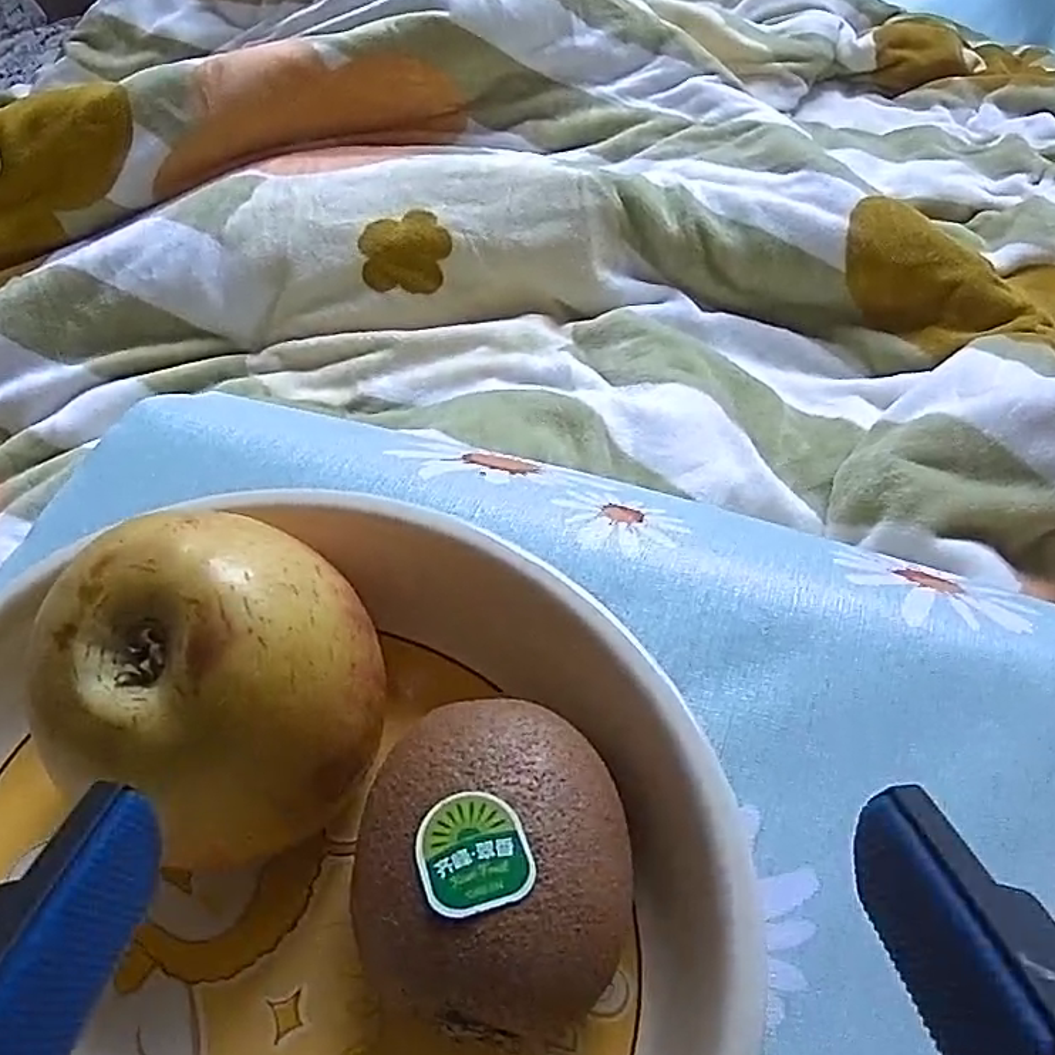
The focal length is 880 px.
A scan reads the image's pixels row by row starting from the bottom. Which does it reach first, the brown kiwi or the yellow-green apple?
The brown kiwi.
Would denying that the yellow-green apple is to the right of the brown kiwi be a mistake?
No.
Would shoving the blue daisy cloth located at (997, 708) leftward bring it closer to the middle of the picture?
Yes.
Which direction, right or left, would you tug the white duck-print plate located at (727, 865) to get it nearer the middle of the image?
Left.
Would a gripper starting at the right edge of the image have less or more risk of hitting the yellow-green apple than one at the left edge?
Less.
